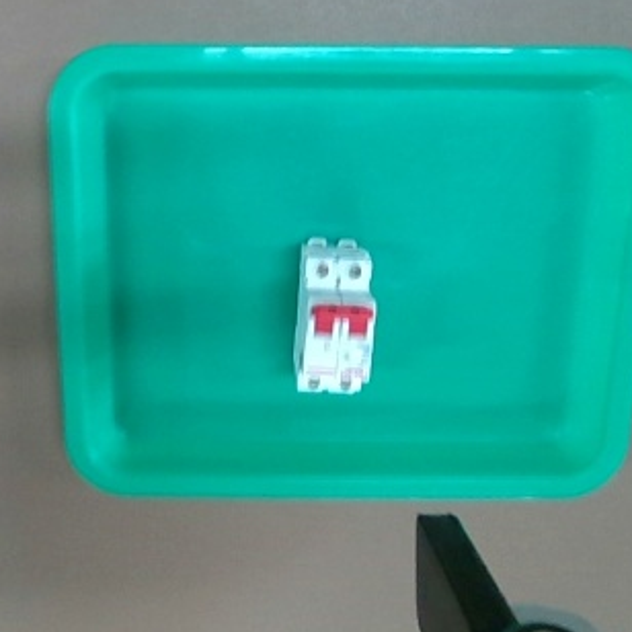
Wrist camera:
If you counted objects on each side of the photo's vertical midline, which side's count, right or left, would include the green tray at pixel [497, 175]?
Right.

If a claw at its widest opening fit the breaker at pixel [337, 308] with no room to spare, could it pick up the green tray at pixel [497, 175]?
No.

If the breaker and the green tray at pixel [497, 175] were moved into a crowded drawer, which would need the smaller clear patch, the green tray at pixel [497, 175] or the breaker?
The breaker.

